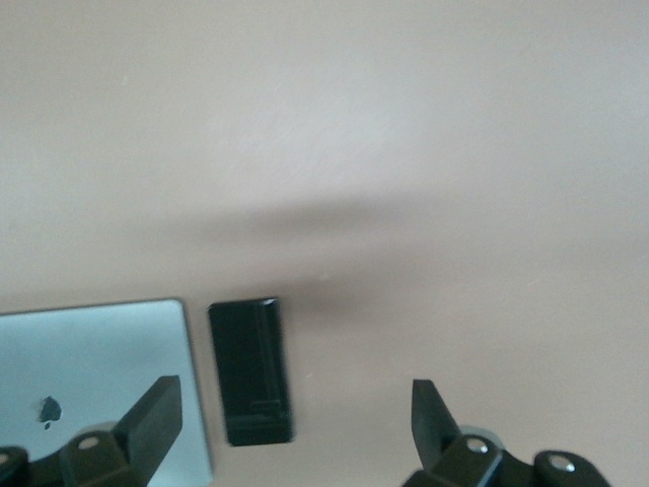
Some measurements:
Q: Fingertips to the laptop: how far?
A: I'd put it at 340 millimetres.
